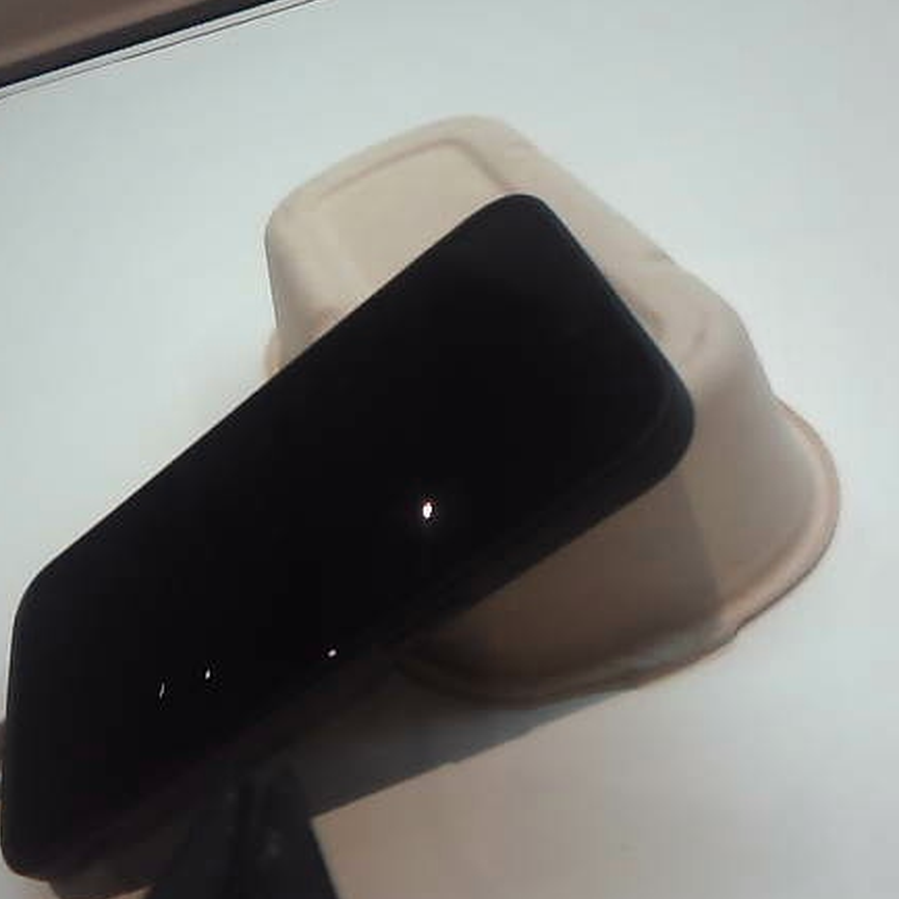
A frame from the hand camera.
Operator: Check the length of the black phone. [inches] Just the number.
Robot: 6.4
